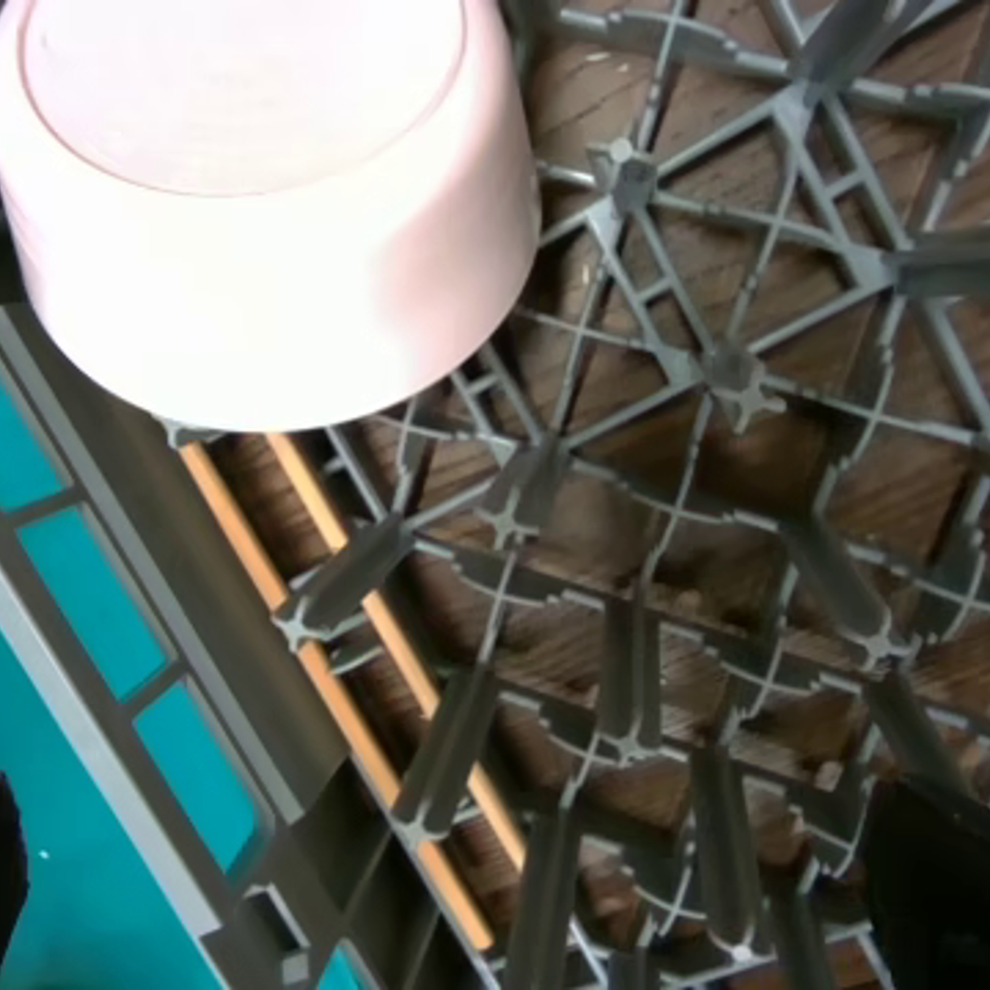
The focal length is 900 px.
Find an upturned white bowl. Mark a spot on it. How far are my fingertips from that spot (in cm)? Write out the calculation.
Where the fingertips would meet: pixel (440, 819), depth: about 9.5 cm
Upturned white bowl: pixel (262, 193), depth: about 14.6 cm
Forward = object depth - fingertip depth = 14.6 - 9.5 = 5.1 cm
Right of the fingertips: about -2.9 cm
Down from the fingertips: about -8.4 cm
Total distance = sqrt(forward^2 + right^2 + down^2) = sqrt(5.1^2 + (-2.9)^2 + (-8.4)^2) = 10.2 cm
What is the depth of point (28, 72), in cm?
15.7
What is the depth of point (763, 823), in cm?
27.0
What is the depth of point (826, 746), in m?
0.26
